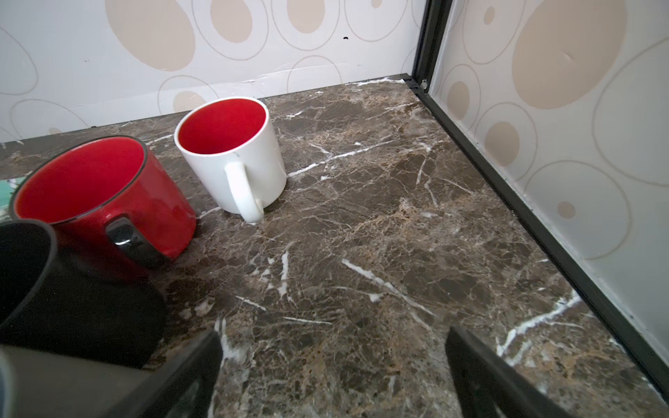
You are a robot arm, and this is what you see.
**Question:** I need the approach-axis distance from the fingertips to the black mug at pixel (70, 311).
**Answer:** 2.8 cm.

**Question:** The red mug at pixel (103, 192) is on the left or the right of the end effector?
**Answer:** I'm going with left.

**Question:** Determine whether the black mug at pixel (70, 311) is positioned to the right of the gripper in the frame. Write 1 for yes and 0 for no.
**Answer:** 0

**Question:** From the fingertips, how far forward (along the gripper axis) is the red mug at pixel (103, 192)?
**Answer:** 13.4 cm in the pointing direction.

